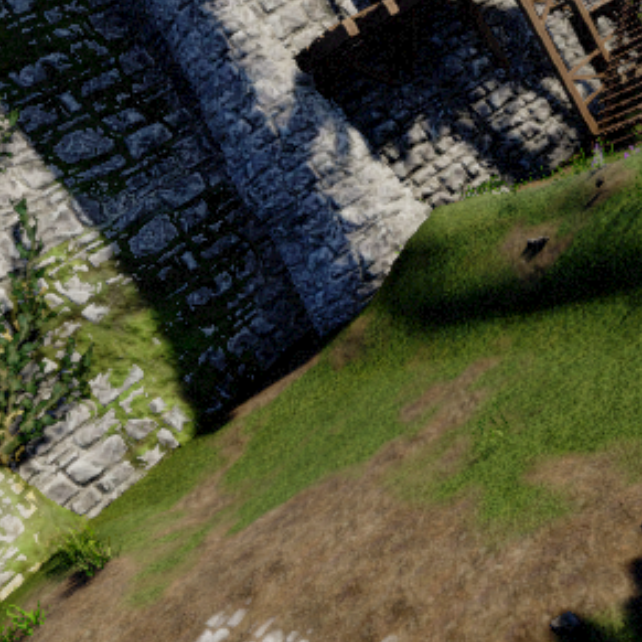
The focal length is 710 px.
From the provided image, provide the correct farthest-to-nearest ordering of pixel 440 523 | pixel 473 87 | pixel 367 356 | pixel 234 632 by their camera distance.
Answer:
1. pixel 473 87
2. pixel 367 356
3. pixel 234 632
4. pixel 440 523

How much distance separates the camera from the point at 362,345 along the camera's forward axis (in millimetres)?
15606

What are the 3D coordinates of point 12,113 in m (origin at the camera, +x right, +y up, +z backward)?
(-6.21, 4.39, -16.11)

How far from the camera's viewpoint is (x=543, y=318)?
1163 cm

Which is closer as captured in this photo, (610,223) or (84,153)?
(610,223)

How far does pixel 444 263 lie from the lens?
14733 millimetres

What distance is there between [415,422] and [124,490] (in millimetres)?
7609

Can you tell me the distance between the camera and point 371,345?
1542cm

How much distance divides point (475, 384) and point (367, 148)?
24.1ft

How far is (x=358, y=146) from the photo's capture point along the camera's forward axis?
16.3 meters

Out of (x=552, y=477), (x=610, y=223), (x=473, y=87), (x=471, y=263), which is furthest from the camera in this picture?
(x=473, y=87)

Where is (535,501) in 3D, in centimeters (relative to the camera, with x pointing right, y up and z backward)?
(244, -204, -780)

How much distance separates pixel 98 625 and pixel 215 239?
371 inches

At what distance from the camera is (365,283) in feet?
53.3

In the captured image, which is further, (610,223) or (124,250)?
(124,250)

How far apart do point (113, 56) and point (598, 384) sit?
13.8 metres

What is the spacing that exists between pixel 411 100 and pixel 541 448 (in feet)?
39.9

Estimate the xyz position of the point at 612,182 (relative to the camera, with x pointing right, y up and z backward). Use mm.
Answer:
(5250, 2497, -11830)

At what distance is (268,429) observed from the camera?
15666mm

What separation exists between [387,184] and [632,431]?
10071 mm

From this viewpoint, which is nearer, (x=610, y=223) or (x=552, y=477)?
(x=552, y=477)

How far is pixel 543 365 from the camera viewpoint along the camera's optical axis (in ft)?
34.7

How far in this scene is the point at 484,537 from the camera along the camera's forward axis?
7807 millimetres
